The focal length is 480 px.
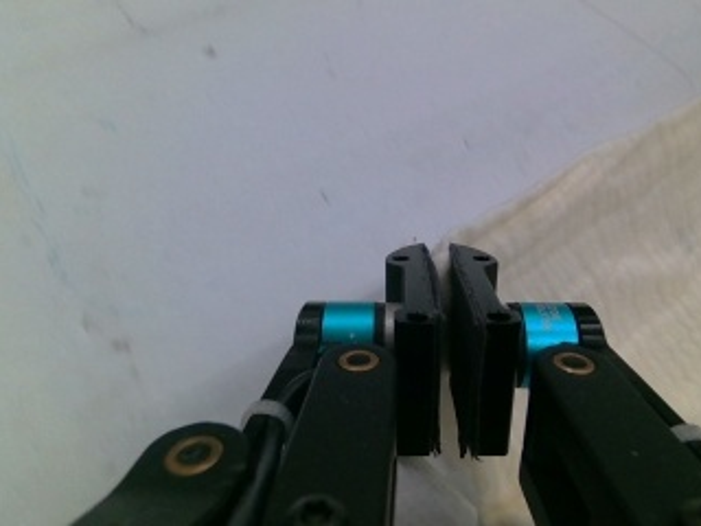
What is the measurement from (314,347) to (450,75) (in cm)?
17.9

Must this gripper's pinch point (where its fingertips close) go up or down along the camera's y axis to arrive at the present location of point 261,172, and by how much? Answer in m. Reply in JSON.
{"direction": "up", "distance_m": 0.043}

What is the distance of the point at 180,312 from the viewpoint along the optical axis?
0.520 feet

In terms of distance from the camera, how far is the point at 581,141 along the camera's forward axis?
0.199m

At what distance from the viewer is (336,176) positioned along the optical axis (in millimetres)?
188

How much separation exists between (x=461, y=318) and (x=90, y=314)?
0.124m

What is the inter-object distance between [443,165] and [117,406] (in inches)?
5.57

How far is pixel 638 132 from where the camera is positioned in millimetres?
200

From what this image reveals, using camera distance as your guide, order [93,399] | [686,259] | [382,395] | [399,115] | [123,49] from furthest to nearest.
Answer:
[123,49] > [399,115] > [686,259] > [93,399] > [382,395]

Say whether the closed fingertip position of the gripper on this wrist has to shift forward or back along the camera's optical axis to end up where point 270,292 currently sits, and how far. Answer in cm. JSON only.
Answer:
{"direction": "forward", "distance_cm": 5.0}

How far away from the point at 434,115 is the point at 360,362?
0.158 meters

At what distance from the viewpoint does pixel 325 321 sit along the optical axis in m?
0.088

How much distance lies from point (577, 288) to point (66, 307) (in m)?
0.170

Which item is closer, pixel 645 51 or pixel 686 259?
pixel 686 259

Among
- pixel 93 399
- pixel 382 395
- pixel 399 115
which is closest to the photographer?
pixel 382 395

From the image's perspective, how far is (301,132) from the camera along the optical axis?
0.658ft

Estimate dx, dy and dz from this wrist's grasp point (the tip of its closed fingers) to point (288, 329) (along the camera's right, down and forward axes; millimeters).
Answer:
(-39, 14, 43)

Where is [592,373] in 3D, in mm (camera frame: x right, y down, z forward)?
(35, 16, 66)

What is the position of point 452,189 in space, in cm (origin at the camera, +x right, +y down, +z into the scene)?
(4.0, -2.9, 18.5)

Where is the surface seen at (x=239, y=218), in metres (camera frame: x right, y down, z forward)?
(-0.040, -0.016, 0.178)

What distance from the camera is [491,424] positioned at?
0.080 metres

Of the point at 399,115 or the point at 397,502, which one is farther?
the point at 399,115

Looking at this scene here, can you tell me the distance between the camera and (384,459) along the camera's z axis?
5.3 cm

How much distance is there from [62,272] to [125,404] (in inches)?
2.13

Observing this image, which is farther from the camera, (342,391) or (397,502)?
(397,502)

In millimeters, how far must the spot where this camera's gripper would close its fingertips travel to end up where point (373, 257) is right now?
58

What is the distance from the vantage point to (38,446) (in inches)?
5.44
